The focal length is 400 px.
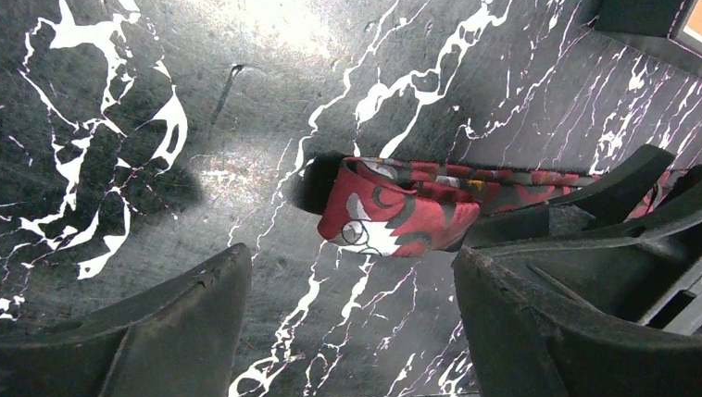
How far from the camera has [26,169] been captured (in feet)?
0.423

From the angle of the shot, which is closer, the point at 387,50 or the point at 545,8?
the point at 387,50

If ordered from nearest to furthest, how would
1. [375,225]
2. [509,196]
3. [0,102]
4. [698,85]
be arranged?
1. [0,102]
2. [375,225]
3. [509,196]
4. [698,85]

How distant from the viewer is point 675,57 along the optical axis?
0.948ft

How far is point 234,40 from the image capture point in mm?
146

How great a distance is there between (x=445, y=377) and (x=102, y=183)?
1.057 feet

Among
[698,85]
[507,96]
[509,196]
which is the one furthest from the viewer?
[698,85]

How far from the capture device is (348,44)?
0.558 ft

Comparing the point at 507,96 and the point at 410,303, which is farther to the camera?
the point at 410,303

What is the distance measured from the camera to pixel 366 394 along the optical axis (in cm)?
29.8

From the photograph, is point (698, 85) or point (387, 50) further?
point (698, 85)

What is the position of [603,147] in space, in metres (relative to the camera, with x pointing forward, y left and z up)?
(0.332, -0.213, 0.043)

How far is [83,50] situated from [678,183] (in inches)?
10.49

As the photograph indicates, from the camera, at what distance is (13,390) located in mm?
50

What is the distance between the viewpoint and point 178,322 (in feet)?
0.287

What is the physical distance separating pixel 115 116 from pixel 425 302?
22.5 cm

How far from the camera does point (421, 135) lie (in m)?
0.215

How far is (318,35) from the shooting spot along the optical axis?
0.530 feet

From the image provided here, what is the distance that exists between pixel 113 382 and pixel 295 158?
0.126 metres

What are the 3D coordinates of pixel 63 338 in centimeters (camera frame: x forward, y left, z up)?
(6.1, 4.4, -2.1)

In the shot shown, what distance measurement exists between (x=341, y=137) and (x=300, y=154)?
0.070ft

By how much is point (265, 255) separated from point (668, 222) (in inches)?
6.91

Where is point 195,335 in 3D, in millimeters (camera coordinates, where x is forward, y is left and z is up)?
(97, 38, -33)
